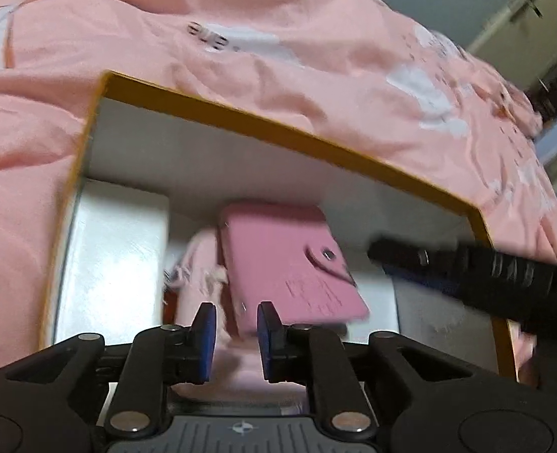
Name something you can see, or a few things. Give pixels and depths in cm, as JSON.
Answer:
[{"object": "rumpled pink bedspread", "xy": [150, 51], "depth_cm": 26.3}, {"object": "box", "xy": [266, 127], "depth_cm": 19.2}]

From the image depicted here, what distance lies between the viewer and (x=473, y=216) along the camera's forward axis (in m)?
0.285

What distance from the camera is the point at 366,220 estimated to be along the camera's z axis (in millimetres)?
288

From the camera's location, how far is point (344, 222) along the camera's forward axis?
288 millimetres

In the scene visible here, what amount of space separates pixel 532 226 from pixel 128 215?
73.7 cm

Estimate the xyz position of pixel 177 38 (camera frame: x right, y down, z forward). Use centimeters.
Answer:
(-9.2, -17.8, 31.6)

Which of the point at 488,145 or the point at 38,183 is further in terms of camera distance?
the point at 488,145

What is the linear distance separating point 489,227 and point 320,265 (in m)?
0.331

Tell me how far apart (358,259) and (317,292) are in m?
0.132

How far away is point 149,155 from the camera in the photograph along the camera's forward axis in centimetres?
20.0

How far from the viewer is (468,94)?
811 mm

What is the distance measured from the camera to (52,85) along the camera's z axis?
0.199 meters

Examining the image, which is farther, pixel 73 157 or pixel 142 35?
pixel 142 35

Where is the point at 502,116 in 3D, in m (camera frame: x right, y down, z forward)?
(0.682, -0.322, 0.957)

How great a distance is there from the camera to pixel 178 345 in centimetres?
9.8

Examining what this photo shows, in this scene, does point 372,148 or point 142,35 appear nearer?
point 142,35

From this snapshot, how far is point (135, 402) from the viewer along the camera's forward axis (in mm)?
62

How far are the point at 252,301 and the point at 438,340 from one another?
0.628 ft
